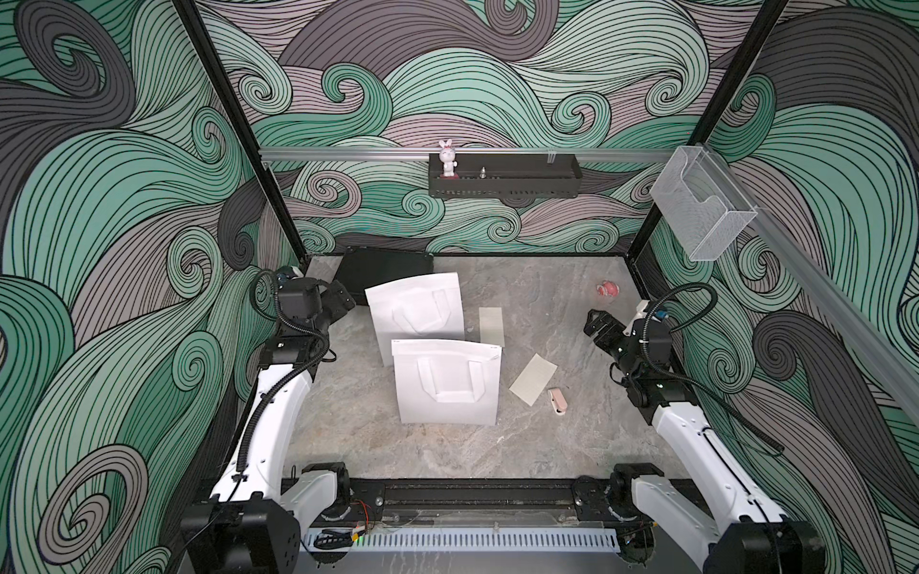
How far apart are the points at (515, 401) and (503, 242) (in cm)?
56.8
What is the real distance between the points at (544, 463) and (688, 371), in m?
0.525
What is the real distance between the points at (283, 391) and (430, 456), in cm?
45.6
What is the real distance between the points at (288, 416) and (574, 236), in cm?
106.3
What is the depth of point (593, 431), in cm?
85.3
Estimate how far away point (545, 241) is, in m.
1.235
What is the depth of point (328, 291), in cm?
68.8
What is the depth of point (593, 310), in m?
0.797
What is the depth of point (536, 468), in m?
0.797
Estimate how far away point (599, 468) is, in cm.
79.9
